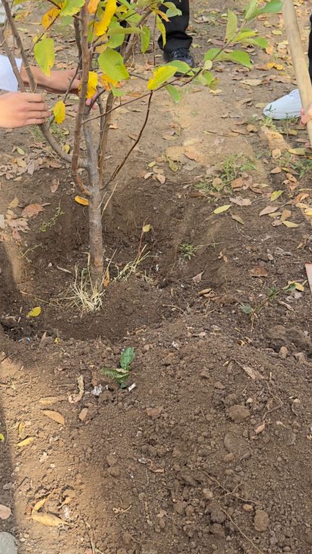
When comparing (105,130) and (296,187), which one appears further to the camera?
(296,187)

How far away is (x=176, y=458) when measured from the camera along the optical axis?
2.24m

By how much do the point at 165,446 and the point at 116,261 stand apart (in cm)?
114

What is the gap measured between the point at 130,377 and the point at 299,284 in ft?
2.64

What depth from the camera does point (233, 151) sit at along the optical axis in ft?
12.3

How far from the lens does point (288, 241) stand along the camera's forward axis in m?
3.18

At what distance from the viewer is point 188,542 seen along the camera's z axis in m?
2.11

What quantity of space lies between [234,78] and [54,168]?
139 cm

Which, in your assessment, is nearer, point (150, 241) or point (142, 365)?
point (142, 365)

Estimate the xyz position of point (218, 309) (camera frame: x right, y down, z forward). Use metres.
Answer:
(0.22, 0.11, 2.86)

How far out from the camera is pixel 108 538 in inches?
83.4

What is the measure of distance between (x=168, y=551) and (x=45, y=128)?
51.0 inches

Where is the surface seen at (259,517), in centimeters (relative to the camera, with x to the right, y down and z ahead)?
(26, 60, 211)

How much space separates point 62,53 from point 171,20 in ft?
2.53

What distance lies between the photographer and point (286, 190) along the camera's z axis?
11.5 ft

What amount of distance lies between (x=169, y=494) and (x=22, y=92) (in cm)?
120

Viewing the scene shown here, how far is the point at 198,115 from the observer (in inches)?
160

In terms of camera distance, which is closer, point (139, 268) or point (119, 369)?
point (119, 369)

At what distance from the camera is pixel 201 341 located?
254 cm

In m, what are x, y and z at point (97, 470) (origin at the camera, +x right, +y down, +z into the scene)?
(-0.16, 0.52, 2.25)

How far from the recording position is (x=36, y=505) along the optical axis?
218 cm
